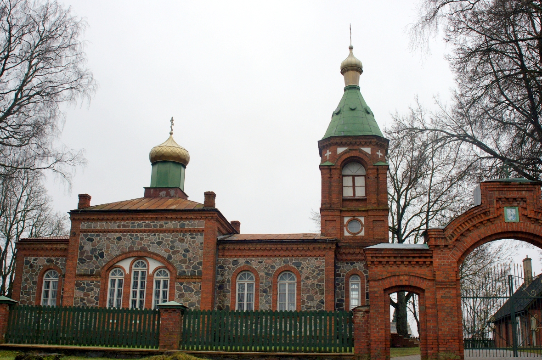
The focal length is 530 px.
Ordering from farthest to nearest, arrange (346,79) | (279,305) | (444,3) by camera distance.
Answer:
(346,79) > (279,305) > (444,3)

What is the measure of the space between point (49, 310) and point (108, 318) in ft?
6.37

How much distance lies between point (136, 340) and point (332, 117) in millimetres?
13714

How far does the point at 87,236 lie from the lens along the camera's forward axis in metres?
21.2

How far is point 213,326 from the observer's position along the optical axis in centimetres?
1547

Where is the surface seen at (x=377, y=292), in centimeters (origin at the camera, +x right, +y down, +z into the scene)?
(281, 298, 1405)

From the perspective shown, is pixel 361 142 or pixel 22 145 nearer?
pixel 22 145

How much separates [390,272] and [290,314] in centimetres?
311

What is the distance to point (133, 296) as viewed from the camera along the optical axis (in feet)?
66.9

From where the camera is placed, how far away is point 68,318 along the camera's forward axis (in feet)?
52.3

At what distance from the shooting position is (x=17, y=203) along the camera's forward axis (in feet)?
93.9

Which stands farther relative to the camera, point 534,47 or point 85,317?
point 85,317

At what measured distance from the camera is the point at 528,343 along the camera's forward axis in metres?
25.3

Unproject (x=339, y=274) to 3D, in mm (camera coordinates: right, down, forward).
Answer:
(2662, 3683, 20781)

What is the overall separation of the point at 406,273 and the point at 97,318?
30.0ft

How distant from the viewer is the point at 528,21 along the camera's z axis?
44.1 feet

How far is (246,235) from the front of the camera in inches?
866

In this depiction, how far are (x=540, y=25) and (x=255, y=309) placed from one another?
43.9 feet

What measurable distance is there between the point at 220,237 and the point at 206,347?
6816 mm

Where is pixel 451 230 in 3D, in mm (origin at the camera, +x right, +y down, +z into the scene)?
(4740, 1334, 14000)

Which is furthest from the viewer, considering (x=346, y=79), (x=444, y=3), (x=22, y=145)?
(x=346, y=79)

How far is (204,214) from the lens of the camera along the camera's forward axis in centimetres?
2067

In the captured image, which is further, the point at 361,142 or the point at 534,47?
the point at 361,142
